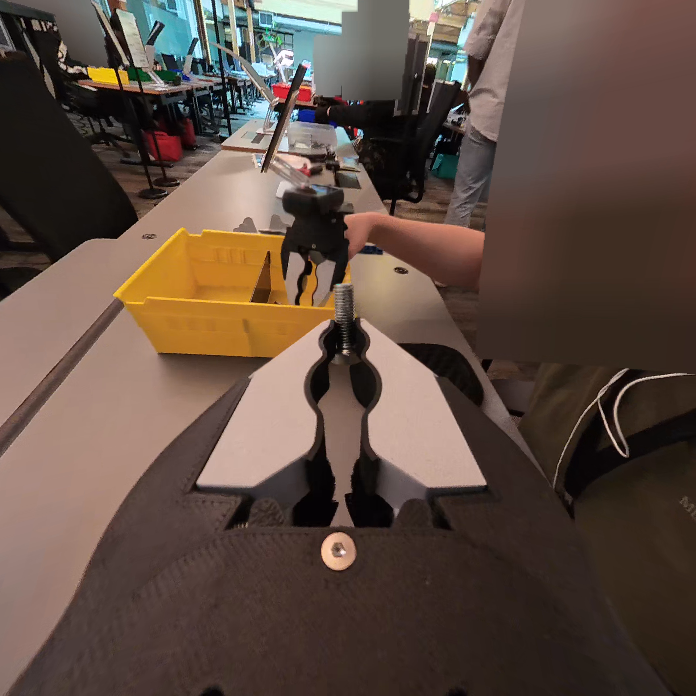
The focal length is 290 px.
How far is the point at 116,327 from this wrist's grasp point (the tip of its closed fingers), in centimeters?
45.7

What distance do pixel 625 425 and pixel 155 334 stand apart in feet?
1.75

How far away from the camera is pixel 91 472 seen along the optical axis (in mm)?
289

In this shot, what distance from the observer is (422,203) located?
3542 mm

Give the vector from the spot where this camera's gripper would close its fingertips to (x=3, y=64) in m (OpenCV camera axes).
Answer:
(-0.802, -0.645, 0.527)

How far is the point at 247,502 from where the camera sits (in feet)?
0.20

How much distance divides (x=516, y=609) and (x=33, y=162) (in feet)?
3.64

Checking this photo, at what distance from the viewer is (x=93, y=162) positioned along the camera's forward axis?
886 mm

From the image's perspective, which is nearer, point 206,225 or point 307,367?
point 307,367

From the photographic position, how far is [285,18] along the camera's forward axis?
15.586ft

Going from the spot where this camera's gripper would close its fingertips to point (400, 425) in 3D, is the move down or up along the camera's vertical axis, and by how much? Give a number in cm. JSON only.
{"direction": "down", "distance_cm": 3.5}

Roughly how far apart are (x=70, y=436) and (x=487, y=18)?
2.04 m

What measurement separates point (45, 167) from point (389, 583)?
1112 millimetres

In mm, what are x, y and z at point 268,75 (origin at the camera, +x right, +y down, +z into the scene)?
(-1278, -4380, 4689)

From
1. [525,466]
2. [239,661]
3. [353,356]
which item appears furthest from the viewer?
[353,356]

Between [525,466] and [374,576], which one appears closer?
[374,576]

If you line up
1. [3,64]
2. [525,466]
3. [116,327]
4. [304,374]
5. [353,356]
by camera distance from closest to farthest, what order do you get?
[525,466] < [304,374] < [353,356] < [116,327] < [3,64]

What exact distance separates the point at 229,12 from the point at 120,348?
6901mm

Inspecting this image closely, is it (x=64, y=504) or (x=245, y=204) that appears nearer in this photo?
(x=64, y=504)

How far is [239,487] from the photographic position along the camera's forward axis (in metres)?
0.06

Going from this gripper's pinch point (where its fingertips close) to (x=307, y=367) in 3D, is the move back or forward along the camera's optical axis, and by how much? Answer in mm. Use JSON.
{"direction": "back", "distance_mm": 53}

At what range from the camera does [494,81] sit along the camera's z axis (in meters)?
1.34

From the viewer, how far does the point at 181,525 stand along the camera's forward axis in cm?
5.8

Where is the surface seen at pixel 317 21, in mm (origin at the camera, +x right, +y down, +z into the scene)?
(-504, -5376, 4809)

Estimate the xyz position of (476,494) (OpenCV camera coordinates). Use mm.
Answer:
(28, 32, 63)

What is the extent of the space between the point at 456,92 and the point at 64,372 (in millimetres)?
2322

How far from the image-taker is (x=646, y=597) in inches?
9.36
